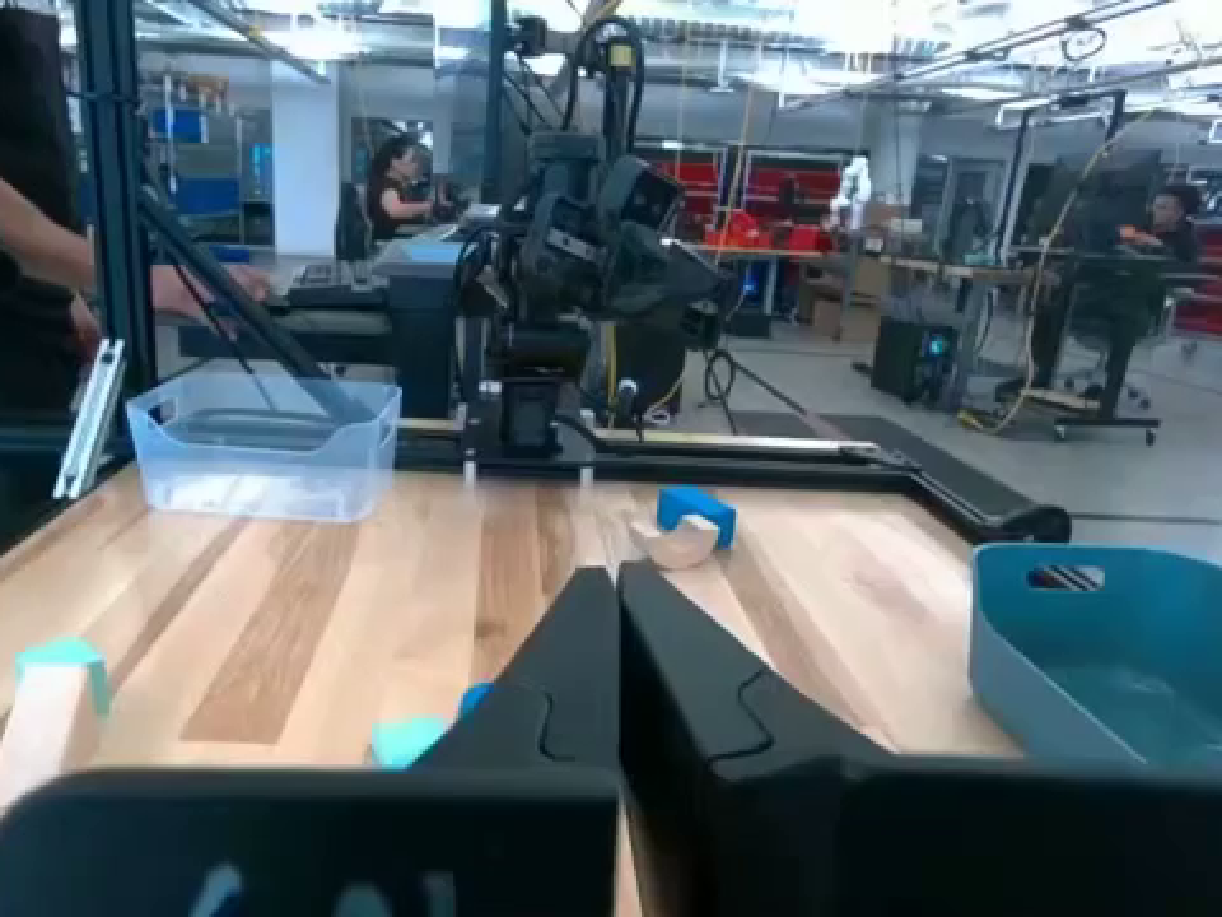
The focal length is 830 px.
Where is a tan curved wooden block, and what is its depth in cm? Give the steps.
Pixel: (681, 546)
Edges: (640, 548), (715, 537)
Size in pixels = √((715 - 640)² + (548 - 537)²) = 76 px
Actual size ≈ 5.7 cm
Depth = focal length × actual size / size in pixels = 830 × 5.7 / 76 = 62.2 cm
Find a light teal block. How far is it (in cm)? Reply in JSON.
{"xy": [64, 650], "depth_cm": 38.8}
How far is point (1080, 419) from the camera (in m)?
4.291
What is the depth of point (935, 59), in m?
4.244
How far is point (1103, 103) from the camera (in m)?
4.206
